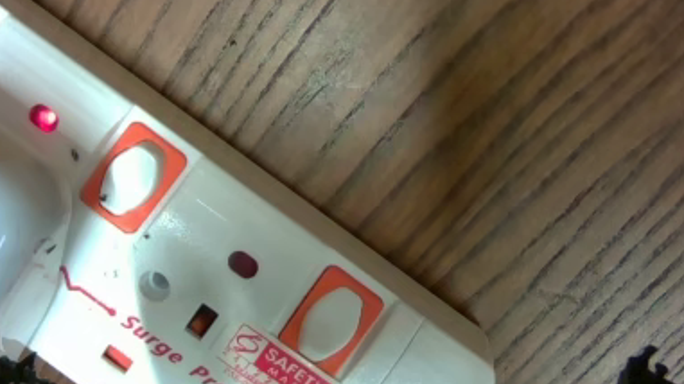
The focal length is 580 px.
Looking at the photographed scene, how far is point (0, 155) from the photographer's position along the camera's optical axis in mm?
105

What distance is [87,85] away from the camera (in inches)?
5.06

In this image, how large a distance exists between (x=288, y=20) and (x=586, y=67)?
70 mm

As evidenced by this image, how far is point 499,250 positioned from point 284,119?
6.2 centimetres

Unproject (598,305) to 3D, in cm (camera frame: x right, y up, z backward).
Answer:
(6.3, -2.8, -14.5)

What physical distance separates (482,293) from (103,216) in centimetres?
9.3

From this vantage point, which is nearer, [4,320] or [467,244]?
[4,320]

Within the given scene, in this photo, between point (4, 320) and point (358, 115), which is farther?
point (358, 115)

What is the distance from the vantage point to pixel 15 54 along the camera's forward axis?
127 millimetres

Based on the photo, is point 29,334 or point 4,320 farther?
point 29,334

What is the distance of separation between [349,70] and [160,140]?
0.047 metres

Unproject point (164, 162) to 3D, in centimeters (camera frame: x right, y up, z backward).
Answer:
(-4.0, 0.7, -12.9)

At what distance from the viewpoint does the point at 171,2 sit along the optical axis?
14.0 centimetres

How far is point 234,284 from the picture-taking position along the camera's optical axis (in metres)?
0.130

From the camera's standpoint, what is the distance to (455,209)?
0.144 metres

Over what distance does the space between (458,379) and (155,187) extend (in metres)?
0.080

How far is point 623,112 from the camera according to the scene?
0.439 feet

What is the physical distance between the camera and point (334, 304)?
0.130m

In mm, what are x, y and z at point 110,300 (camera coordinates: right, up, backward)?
(-53, -25, -133)

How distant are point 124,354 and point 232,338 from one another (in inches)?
1.08

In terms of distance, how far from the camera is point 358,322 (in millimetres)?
130
